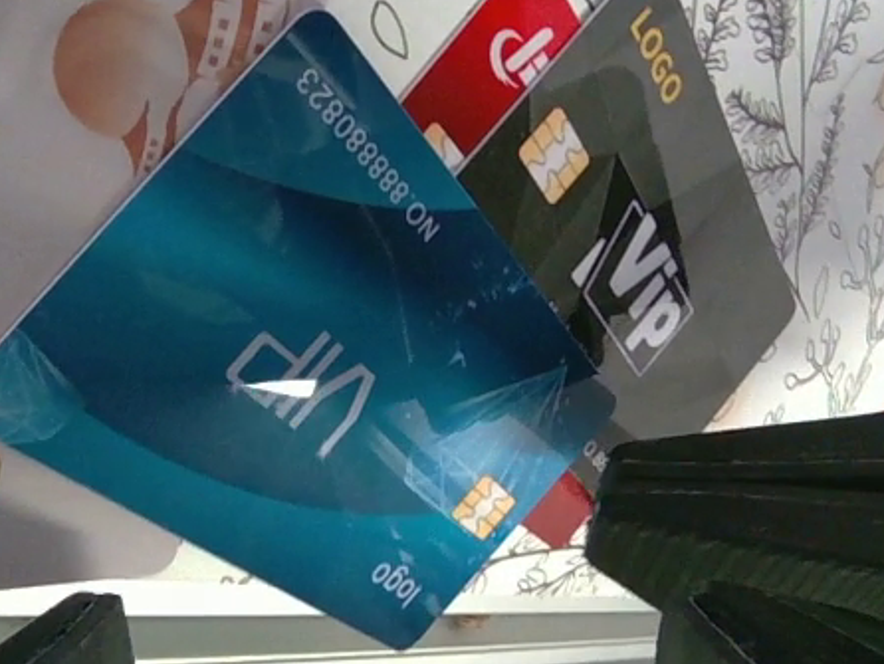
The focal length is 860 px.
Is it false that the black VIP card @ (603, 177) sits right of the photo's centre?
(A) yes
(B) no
B
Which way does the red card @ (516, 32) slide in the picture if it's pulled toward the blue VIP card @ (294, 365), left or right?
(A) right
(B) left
B
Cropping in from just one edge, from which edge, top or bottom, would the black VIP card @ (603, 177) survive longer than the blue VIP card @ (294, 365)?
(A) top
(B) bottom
B
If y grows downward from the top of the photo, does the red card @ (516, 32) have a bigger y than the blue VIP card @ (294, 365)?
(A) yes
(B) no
B
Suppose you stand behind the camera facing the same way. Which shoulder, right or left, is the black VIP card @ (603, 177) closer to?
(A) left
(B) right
B
